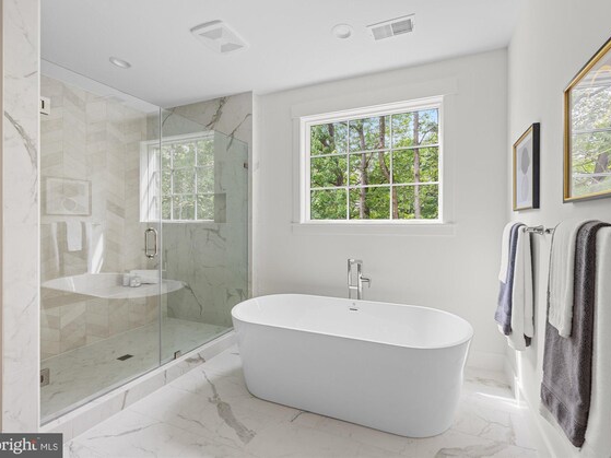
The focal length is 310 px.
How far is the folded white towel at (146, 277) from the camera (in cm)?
252.9
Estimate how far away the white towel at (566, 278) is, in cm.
100.8
